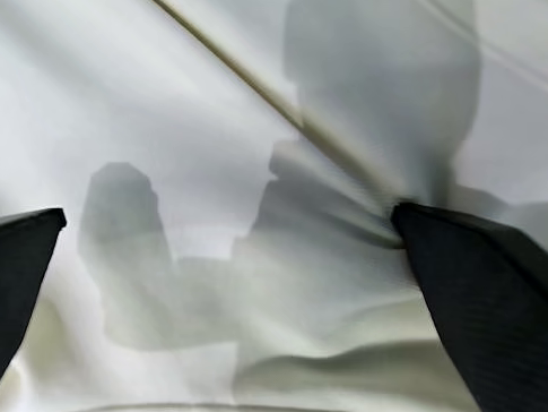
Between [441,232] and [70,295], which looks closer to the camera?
[441,232]

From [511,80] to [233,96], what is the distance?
0.228 ft

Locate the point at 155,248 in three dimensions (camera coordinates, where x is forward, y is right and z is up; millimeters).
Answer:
(111, -39, -14)

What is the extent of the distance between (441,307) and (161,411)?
98 millimetres

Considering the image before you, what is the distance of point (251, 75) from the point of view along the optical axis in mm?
95

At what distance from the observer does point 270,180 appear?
0.325ft

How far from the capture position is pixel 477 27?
8.6 centimetres

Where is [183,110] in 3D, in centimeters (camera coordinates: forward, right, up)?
(10.0, -2.7, 2.8)

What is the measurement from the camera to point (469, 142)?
0.090m

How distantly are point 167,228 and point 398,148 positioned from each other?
72 millimetres

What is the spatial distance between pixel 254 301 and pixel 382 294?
38mm

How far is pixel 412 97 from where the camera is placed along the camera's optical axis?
89 mm

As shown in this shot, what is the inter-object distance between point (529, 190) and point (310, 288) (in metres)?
0.061

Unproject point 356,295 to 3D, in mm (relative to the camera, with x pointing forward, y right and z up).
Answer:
(96, 23, -25)

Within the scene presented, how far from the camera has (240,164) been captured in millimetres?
100

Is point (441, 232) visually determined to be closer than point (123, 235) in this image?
Yes

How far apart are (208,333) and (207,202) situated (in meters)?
0.044

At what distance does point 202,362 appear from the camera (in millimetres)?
113

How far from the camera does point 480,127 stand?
8.9 centimetres

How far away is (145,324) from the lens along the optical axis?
113 mm
